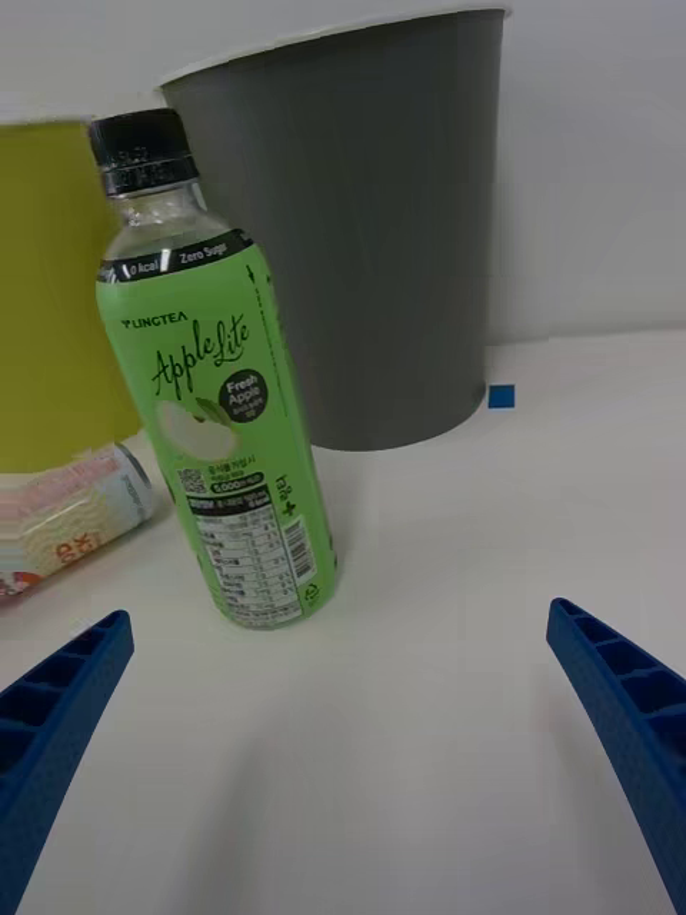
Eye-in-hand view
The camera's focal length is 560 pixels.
To grasp the green plastic bottle at x=215, y=395, the gripper must open about 5.8 centimeters.
At full length, the green plastic bottle at x=215, y=395 measures close to 20.2 centimeters.
The gray bin at x=366, y=229 sits 29.4 centimeters from the camera.
Relative to the camera, the orange-and-pink can at x=65, y=519 sits at a depth of 30.5 centimeters.
Given the green plastic bottle at x=215, y=395 and the light green bin at x=50, y=293, the farther one from the lens is the light green bin.
The estimated distance from the light green bin at x=50, y=293 to the green plastic bottle at x=215, y=395 is 26.7 centimeters.
